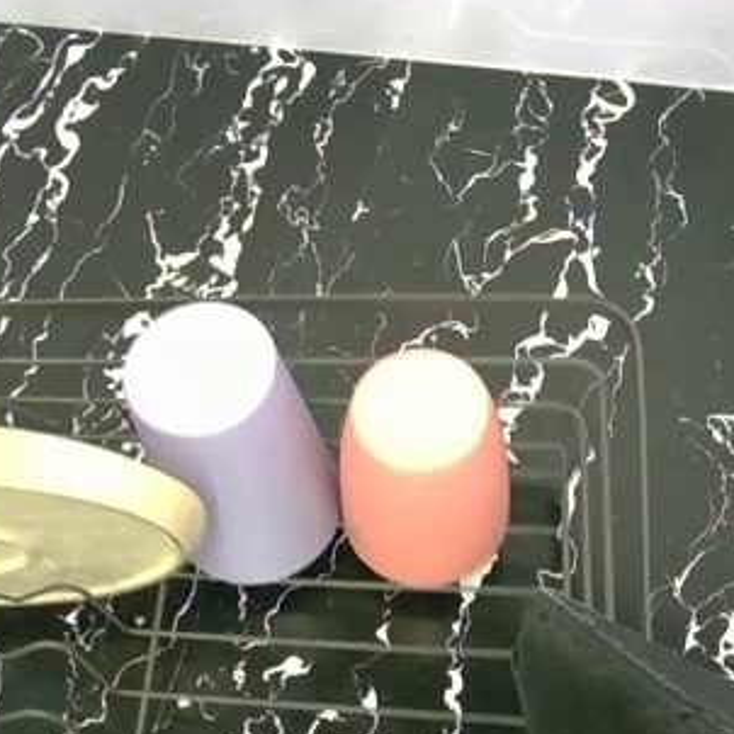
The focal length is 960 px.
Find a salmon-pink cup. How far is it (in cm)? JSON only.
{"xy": [424, 470], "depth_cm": 35.9}
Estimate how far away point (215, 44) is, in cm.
66.9
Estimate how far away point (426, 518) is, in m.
0.389
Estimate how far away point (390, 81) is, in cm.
62.4
